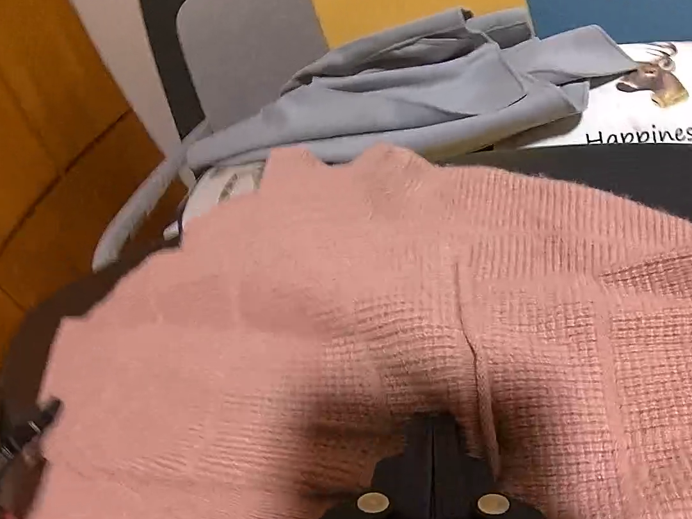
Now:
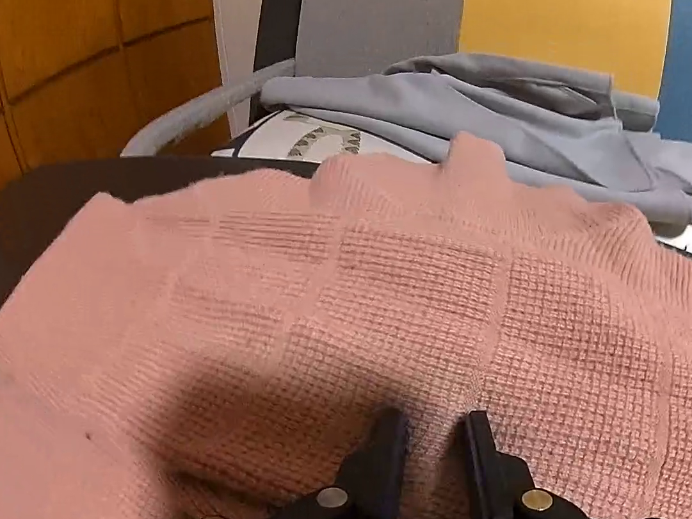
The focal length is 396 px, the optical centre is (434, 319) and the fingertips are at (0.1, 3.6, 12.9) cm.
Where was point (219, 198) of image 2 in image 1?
[145, 285]
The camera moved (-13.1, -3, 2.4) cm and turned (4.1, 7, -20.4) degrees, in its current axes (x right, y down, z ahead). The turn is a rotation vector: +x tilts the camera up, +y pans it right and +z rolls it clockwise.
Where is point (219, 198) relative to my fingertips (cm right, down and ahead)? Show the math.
Same point in image 1: (145, 285)
Lens distortion: too large to triangulate
Depth by eye ≈ 20.0 cm
Right of the camera ≈ -12.6 cm
Down from the camera ≈ -7.1 cm
Offset = (right, down, depth) − fingertips = (-12.6, -7.1, 20.0) − (0.1, 3.6, 12.9) = (-12.7, -10.7, 7.1) cm
Between the fingers? no
